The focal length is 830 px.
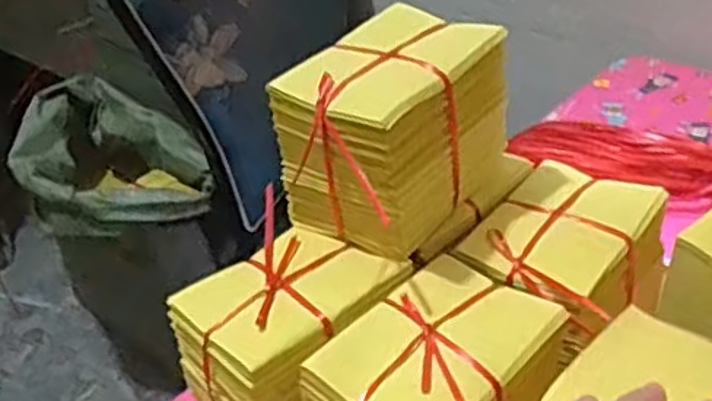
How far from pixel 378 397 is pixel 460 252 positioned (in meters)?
0.16

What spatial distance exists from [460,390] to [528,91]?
2.823ft

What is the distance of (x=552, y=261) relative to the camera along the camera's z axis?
0.63m

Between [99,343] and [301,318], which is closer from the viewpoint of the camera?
[301,318]

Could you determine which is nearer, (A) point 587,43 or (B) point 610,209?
(B) point 610,209

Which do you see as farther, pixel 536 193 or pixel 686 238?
pixel 536 193

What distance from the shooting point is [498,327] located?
57.9 centimetres

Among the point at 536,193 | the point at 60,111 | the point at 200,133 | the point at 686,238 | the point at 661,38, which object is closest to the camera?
the point at 686,238

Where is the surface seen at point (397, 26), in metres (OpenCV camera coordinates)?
(0.035, -0.147, 0.698)

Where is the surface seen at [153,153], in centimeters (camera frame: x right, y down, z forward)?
(-37.6, -8.7, 156.9)

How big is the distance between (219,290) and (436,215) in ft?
0.60

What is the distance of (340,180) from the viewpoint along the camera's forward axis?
0.64 metres

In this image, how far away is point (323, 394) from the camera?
556mm

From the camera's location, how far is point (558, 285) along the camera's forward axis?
2.011 feet

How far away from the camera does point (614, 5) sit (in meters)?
1.22

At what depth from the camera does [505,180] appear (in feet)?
2.35

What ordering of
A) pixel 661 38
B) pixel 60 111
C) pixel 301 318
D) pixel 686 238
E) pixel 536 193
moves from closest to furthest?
pixel 686 238, pixel 301 318, pixel 536 193, pixel 661 38, pixel 60 111

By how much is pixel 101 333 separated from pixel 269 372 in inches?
54.82

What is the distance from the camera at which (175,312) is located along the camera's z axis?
644 mm

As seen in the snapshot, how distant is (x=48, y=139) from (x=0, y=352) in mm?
522

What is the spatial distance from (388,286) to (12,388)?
56.12 inches

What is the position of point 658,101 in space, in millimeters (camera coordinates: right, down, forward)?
(391, -128, 1045)

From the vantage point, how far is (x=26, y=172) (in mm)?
1466
